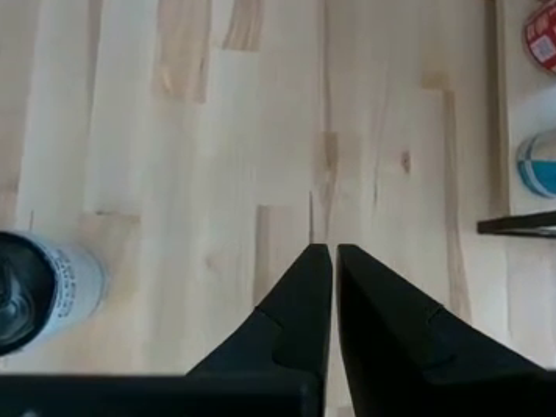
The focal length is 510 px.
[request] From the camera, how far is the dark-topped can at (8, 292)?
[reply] 22.8 cm
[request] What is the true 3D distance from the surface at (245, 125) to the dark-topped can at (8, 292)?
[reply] 23.3 cm
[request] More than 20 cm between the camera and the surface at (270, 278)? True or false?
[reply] true
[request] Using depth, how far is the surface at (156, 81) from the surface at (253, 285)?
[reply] 17.9 cm
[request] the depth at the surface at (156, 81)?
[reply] 40.6 cm
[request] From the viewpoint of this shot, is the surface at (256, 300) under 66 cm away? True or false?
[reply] true
